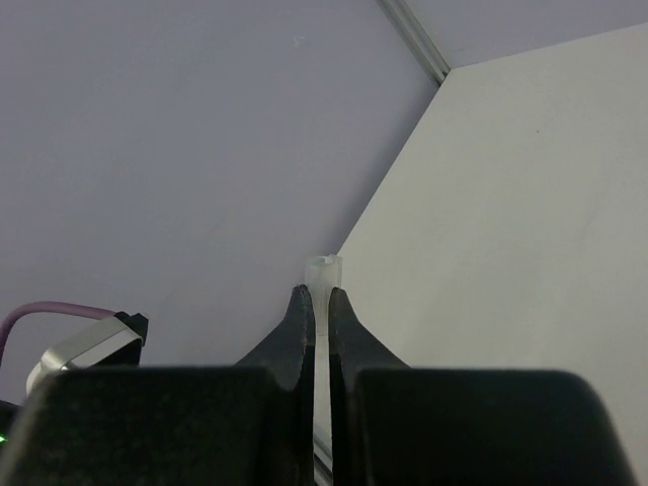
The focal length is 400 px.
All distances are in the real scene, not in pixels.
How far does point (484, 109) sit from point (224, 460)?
0.738m

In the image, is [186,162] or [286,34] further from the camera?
[286,34]

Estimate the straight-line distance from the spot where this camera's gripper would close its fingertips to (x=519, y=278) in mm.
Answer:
387

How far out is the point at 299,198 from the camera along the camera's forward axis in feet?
2.316

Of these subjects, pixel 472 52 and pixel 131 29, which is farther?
pixel 472 52

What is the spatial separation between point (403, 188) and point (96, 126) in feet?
1.574

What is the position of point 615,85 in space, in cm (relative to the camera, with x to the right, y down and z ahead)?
(37.7, -21.3, 51.5)

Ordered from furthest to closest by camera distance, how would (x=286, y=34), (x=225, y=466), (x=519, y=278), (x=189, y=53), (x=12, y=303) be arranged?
(x=286, y=34), (x=189, y=53), (x=12, y=303), (x=519, y=278), (x=225, y=466)

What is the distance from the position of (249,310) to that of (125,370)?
0.677 metres

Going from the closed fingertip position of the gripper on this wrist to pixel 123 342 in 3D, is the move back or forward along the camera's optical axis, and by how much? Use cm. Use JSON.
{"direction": "forward", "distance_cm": 6.8}

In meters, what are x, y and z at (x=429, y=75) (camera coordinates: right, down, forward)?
(0.210, -0.355, 0.815)

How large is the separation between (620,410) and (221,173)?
0.566 m

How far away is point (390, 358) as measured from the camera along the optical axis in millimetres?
84

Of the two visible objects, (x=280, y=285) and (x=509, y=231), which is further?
(x=280, y=285)

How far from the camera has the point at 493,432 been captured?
3.1cm

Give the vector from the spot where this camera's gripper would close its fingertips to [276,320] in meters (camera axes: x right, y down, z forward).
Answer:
(-0.092, 0.115, 0.579)

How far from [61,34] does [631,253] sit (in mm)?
691

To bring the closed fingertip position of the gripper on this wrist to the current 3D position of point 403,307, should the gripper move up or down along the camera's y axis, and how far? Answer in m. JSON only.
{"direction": "down", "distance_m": 0.065}

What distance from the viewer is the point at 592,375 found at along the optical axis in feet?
1.184

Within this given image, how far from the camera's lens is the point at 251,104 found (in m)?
0.627

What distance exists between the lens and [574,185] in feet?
1.567

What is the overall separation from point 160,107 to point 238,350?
1.353ft

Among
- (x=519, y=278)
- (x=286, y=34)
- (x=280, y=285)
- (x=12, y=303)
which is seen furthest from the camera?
(x=280, y=285)

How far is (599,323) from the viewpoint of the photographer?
1.245 feet

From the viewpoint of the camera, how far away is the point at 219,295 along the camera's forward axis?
25.93 inches

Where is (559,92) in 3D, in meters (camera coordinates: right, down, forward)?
(0.339, -0.227, 0.575)

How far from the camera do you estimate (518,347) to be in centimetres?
42.0
